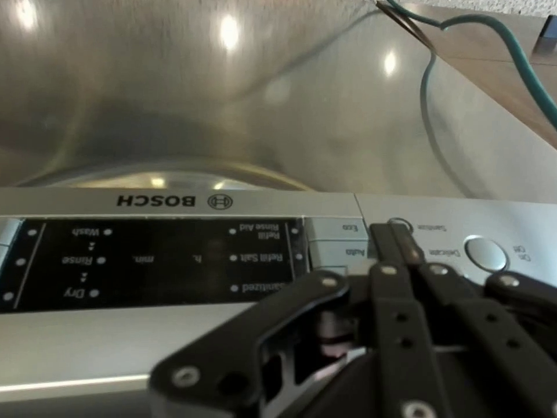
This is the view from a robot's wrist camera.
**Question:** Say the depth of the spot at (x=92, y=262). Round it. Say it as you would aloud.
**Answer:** Seventeen centimetres.

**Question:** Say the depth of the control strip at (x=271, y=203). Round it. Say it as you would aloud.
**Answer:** Twenty-one centimetres.

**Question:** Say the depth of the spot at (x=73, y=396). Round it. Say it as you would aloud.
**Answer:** Fifteen centimetres.

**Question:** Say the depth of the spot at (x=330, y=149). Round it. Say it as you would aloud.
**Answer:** Thirty centimetres.

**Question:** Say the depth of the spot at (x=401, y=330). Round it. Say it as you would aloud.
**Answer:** Nine centimetres.

